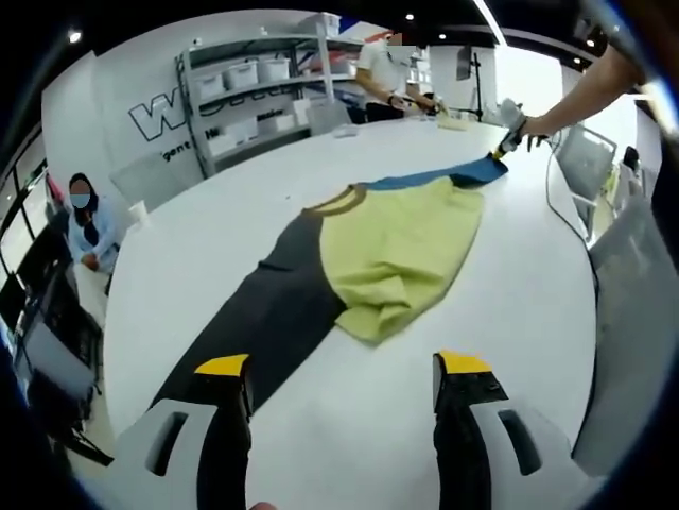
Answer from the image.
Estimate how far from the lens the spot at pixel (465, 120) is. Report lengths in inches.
56.4 in or so.
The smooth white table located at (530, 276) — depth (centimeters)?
It's about 21.3 cm away.
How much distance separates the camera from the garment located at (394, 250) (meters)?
It's about 0.282 m away.
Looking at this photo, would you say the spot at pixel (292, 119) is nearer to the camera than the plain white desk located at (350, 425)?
No
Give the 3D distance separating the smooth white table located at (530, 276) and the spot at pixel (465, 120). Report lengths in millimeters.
Looks like 1837 mm.
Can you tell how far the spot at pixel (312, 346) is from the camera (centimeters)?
That's 19.5 cm.
